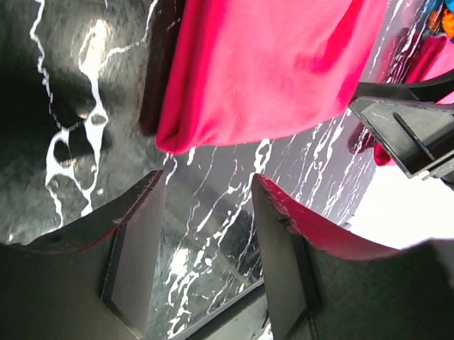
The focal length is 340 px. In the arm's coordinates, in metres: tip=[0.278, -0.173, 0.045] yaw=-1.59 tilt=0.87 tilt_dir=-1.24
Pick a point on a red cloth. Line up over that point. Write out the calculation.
Red cloth: at (286, 7)
Going straight down, the gripper lands at: (165, 153)
Error right in the image ≈ 0.091 m
Error up in the image ≈ 0.055 m
Image right, in the arm's axes = (cos(yaw), sin(yaw)) = (cos(-1.59), sin(-1.59)) = (-0.019, -1.000)
Image up, in the arm's axes = (-sin(yaw), cos(yaw)) = (1.000, -0.019)
Move = error right × image right + error up × image up = 0.091 × (-0.019, -1.000) + 0.055 × (1.000, -0.019) = (0.053, -0.092) m
Target = tip + move = (0.278, -0.173) + (0.053, -0.092) = (0.331, -0.265) m
Length of the move = √(0.053² + (-0.092)²) = 0.106 m
Lined up to begin with (within 0.02 m)? 0.106 ≥ 0.02, so no
